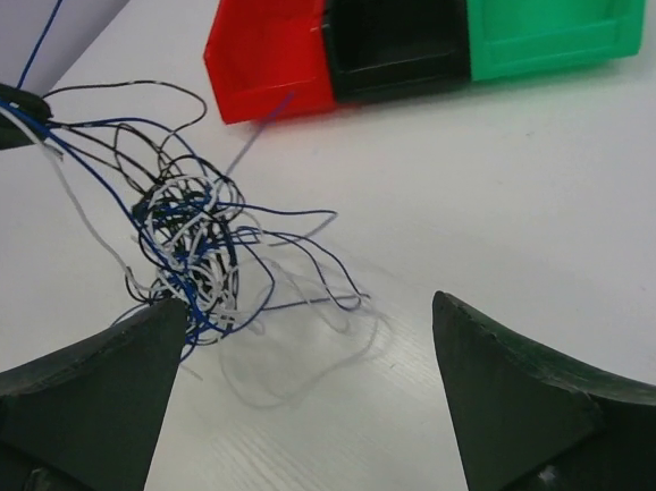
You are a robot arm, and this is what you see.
nearer the camera? pixel (565, 315) or pixel (383, 251)
[A] pixel (383, 251) [B] pixel (565, 315)
B
Give the depth of pixel (325, 426) relative to the camera.
[A] 68.8 centimetres [B] 14.8 centimetres [C] 31.9 centimetres
C
Which object lies further away from the lens, pixel (612, 366) or pixel (444, 341)?
[A] pixel (612, 366) [B] pixel (444, 341)
A
How far do you reckon pixel (612, 366) is from pixel (565, 315)?
[A] 4.0 centimetres [B] 2.0 centimetres [C] 2.8 centimetres [D] 1.4 centimetres
A
Along the viewing direction, how far away is pixel (640, 389)?
[A] 7.1 centimetres [B] 14.9 centimetres [C] 1.6 centimetres [D] 3.4 centimetres
A
Any idea how far pixel (444, 341) is from pixel (383, 251)?
[A] 15.8 centimetres [B] 22.9 centimetres
B
